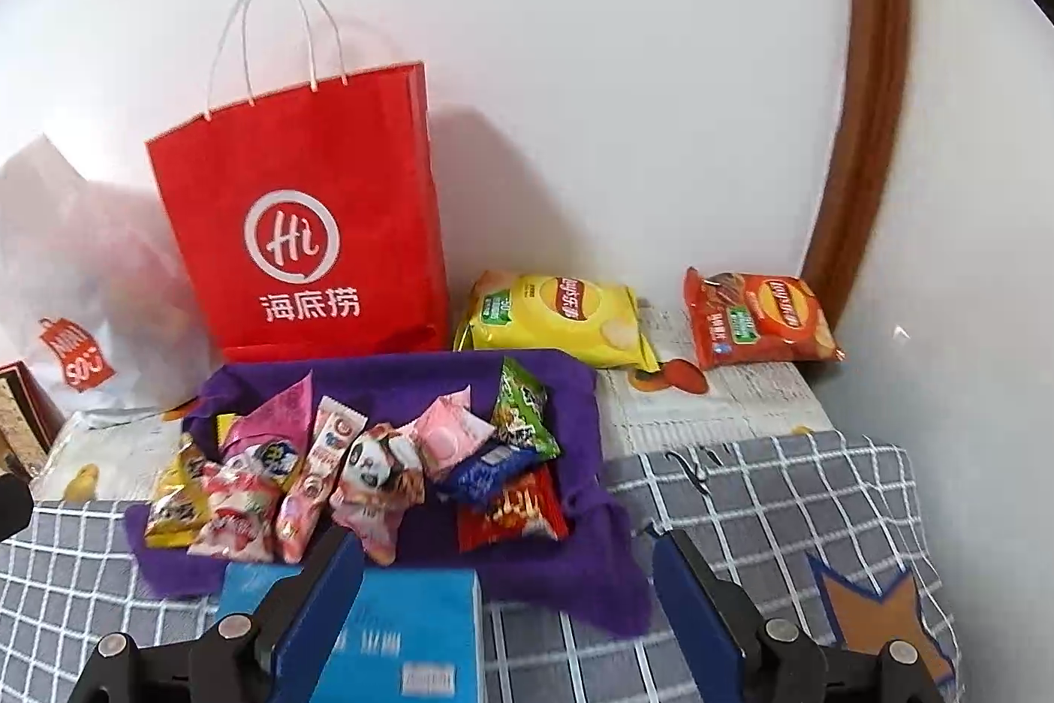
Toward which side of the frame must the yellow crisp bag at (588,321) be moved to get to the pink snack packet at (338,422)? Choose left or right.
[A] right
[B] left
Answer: [B] left
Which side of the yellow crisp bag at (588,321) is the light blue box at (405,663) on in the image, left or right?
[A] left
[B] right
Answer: [A] left
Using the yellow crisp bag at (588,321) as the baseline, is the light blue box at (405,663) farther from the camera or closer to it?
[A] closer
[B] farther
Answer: [A] closer
